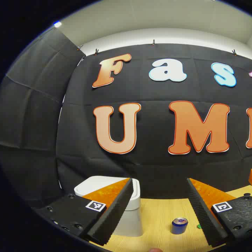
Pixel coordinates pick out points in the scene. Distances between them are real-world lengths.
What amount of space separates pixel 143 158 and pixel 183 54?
0.844 m

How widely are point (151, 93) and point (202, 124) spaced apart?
353mm

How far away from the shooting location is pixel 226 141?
1.435ft

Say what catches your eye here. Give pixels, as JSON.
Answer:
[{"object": "white garbage bin", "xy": [131, 217]}, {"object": "pop can", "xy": [179, 226]}]

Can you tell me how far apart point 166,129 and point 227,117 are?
0.385 meters

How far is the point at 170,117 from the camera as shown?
55.2 cm

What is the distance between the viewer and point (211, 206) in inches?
1.95

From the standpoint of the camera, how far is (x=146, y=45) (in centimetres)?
70.5

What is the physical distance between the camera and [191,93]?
1.735ft

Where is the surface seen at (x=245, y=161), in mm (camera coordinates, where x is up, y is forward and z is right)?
(-278, 375, 758)

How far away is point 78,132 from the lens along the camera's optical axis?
2.491 feet

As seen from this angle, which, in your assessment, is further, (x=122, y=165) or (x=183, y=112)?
(x=122, y=165)

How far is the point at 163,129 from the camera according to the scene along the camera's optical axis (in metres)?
0.562

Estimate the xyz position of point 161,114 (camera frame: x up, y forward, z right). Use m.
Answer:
(0.068, 0.571, 0.185)

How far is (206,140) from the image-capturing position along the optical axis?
18.84 inches

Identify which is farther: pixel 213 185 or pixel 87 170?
pixel 87 170

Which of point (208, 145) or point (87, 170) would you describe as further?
point (87, 170)

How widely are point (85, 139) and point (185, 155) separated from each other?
652 mm
